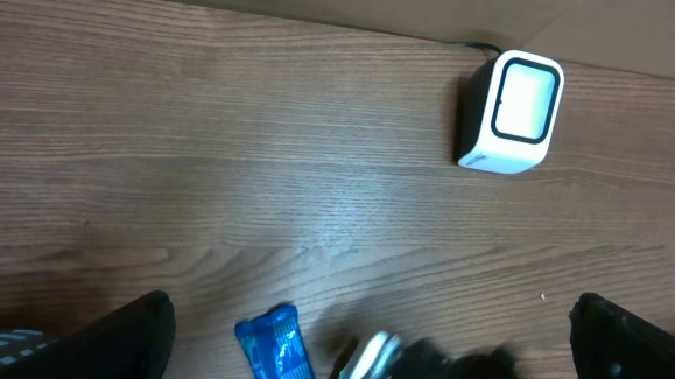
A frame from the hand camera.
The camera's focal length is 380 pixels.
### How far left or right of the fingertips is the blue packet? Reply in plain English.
Measured sideways from the fingers, the position of the blue packet is 9.4 centimeters left.

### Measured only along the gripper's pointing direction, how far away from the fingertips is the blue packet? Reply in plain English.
The approach depth from the fingertips to the blue packet is about 18.5 centimeters.

